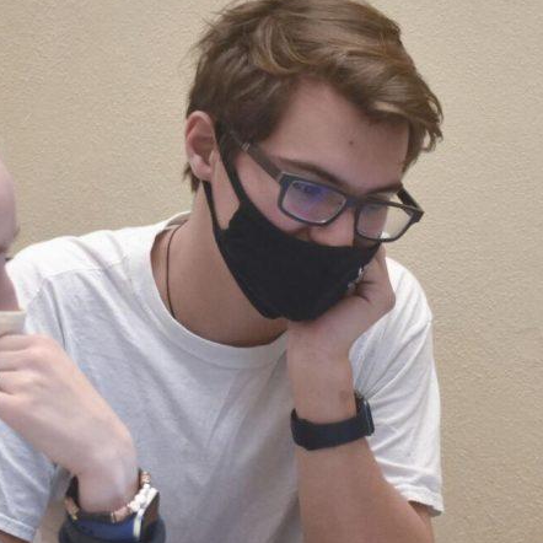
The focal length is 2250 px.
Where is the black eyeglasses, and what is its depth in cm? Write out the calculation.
Location: (338, 203)
Endpoints: (231, 140), (410, 226)
Apparent span = √((410 - 231)² + (226 - 140)²) = 199 px
Physical span ≈ 14.6 cm
Depth = focal length × physical span / apparent span = 2250 × 14.6 / 199 = 165.1 cm
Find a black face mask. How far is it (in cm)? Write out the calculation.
Location: (283, 262)
Endpoints: (204, 198), (342, 297)
Apparent span = √((342 - 204)² + (297 - 198)²) = 170 px
Physical span ≈ 12.6 cm
Depth = focal length × physical span / apparent span = 2250 × 12.6 / 170 = 166.8 cm
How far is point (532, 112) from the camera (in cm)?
226.3
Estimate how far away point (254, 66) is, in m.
1.67
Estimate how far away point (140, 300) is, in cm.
177.2
